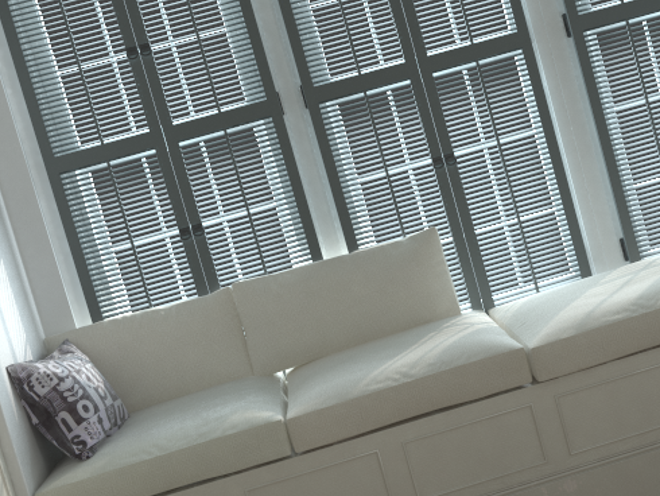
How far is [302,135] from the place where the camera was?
4.42m

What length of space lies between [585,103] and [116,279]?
186 centimetres

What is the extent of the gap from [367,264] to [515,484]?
39.1 inches

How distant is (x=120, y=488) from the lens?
370 centimetres

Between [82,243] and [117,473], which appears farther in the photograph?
[82,243]

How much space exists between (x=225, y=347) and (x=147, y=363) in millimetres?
277

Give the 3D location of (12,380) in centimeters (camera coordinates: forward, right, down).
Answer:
(383, -99, 41)

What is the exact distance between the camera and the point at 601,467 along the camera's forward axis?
3767mm

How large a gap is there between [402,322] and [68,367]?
1.16 metres

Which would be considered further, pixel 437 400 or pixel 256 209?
pixel 256 209

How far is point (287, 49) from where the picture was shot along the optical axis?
4386 mm

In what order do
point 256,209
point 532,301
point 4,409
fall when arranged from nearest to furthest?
point 4,409
point 532,301
point 256,209

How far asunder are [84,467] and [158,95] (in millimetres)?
1351

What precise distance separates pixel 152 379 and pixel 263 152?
2.93 feet

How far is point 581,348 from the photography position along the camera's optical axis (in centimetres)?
369

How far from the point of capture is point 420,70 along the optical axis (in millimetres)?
4353

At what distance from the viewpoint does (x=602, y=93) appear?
4390mm

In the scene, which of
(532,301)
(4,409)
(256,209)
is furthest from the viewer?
(256,209)

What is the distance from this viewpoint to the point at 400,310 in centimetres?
428

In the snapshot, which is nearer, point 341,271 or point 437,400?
point 437,400

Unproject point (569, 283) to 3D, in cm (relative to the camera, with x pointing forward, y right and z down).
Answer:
(432, 87, 13)

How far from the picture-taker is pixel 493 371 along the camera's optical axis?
12.2 feet

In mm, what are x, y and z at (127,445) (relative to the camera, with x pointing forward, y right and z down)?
(3822, -630, 615)
